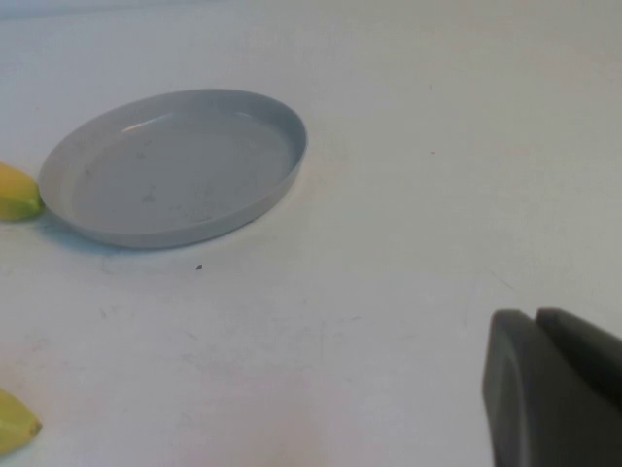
how far apart the spot at pixel 196,440 and the spot at pixel 397,338
In mm, please. A rough figure will do. Leave out the unit.
108
Give the 3D distance separating the spot at pixel 136,256 and the spot at pixel 79,57. In mm, please. A rough figure will do. Leave out the unit.
348
Report the depth value at the spot at pixel 273,298. In mm, please. A rough figure will do. Leave out the unit.
327
Tell me how far into the scene the spot at pixel 440,259 sits, measured from the camera. In mm, please. A rough figure will do. Leave out the unit.
339
